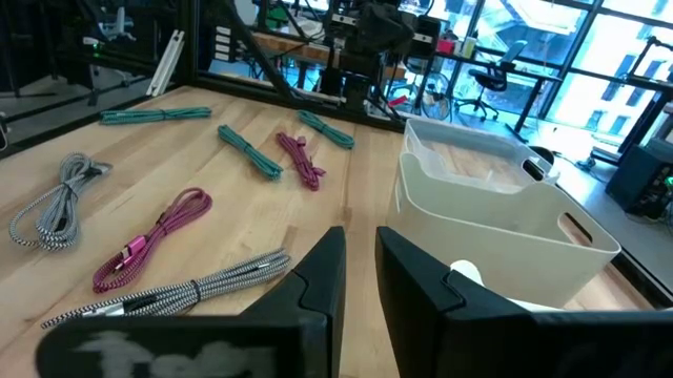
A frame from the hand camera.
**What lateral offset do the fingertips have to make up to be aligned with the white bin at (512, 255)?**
right by 14.2cm

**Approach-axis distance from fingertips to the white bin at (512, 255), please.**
16.0cm

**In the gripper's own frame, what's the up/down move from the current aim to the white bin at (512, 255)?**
down by 10.4cm

